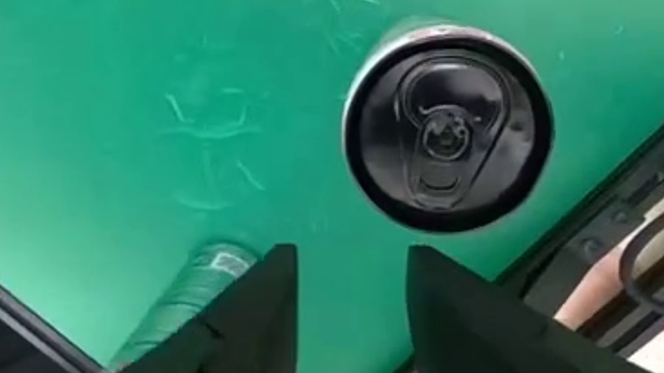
If this photo were mirrored horizontally, which would appear on the left, the green can @ <218, 263> or the dark can @ <447, 120>? -> the dark can
After turning the picture upside down, would the dark can @ <447, 120> end up nearer the bottom edge than the green can @ <218, 263>? -> yes
Which has less clearance from the photo's top edge, the dark can @ <447, 120> or the green can @ <218, 263>? -> the dark can
If x-coordinates increased from the right edge toward the left edge, would the dark can @ <447, 120> have a higher x-coordinate than the green can @ <218, 263>? -> no
